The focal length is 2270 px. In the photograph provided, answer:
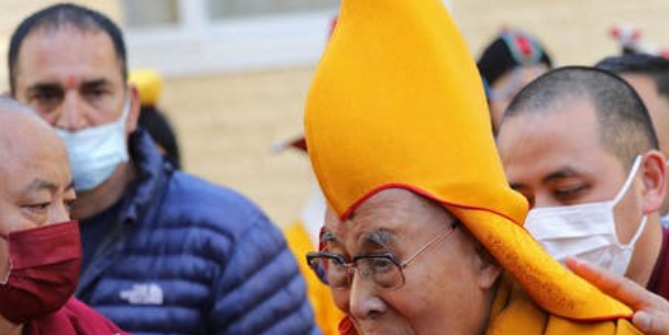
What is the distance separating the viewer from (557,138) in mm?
5660

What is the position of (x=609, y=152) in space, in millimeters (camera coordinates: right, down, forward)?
(697, -38, 5732)

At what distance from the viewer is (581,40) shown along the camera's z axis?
44.2 feet

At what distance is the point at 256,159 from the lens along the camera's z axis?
13.1 meters

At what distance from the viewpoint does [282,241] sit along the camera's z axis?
23.3 ft

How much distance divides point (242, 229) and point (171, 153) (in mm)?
1752

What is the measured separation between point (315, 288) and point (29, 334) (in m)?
3.07

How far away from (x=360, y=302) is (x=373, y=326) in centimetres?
6

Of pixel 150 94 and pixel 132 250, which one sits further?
pixel 150 94

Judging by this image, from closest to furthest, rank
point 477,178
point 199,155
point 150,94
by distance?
point 477,178, point 150,94, point 199,155

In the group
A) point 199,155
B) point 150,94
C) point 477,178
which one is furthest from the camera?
point 199,155

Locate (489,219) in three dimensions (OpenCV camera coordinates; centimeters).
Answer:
(30, 10, 438)

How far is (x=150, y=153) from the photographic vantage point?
279 inches

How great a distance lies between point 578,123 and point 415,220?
1434 mm

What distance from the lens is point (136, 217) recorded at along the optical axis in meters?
6.82

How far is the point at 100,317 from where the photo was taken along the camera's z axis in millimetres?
5700

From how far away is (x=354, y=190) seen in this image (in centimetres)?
442

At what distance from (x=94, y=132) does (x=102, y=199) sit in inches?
8.3

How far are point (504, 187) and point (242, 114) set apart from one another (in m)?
8.63

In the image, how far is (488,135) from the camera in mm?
4535

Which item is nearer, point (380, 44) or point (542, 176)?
point (380, 44)

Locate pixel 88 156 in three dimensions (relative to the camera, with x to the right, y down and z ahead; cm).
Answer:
(-74, -3, 685)

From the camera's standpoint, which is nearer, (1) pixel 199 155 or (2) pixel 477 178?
(2) pixel 477 178
